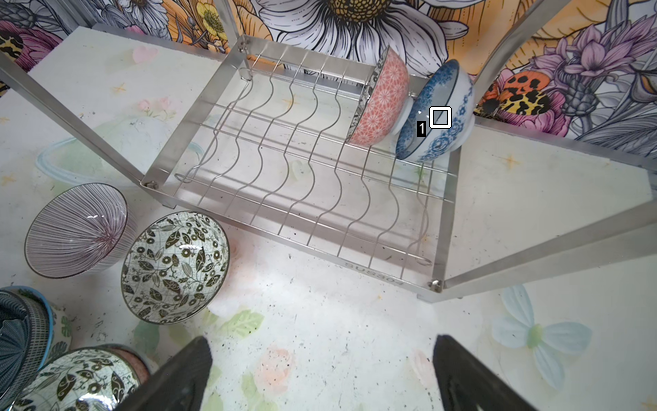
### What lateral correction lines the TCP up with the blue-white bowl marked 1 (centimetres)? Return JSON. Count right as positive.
{"right_cm": 12.7}

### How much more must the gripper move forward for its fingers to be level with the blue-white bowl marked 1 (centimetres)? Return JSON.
{"value_cm": 19.5}

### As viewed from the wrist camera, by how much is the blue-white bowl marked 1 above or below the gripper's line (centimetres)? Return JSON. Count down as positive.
{"down_cm": -6.7}

